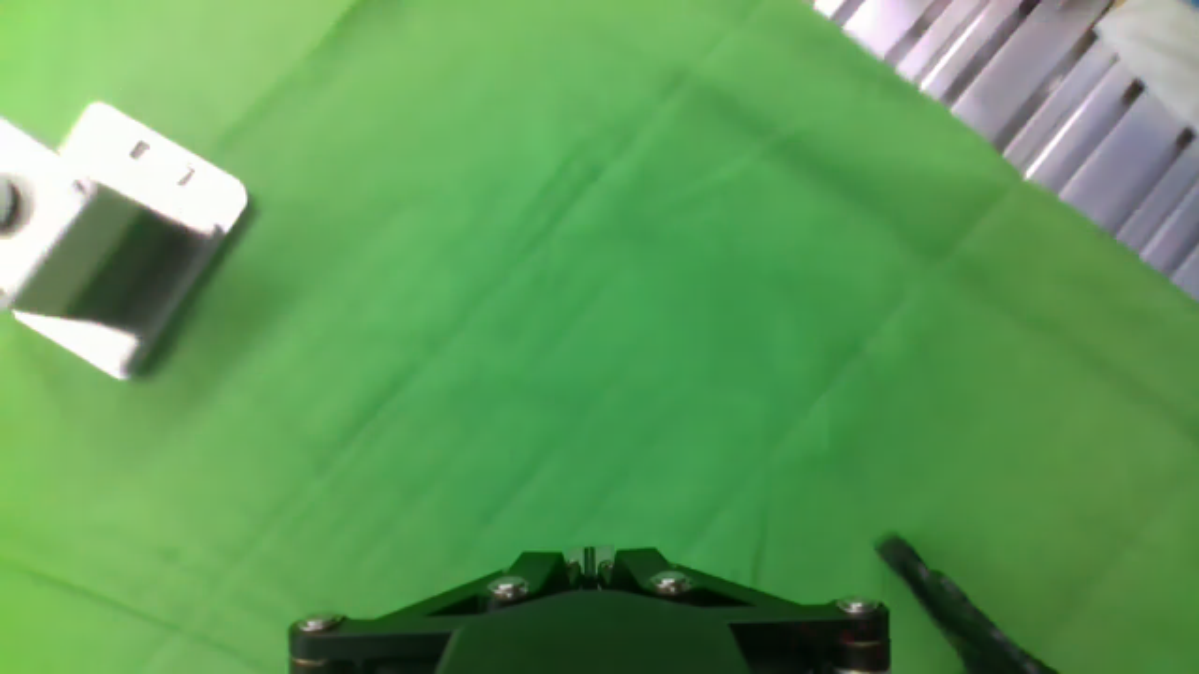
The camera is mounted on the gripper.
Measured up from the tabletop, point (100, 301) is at 39mm.
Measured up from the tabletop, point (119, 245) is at 55mm.
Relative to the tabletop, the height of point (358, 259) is 0mm.
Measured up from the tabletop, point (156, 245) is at 26mm.
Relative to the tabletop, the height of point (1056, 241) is 17mm.
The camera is 482mm above the tabletop.
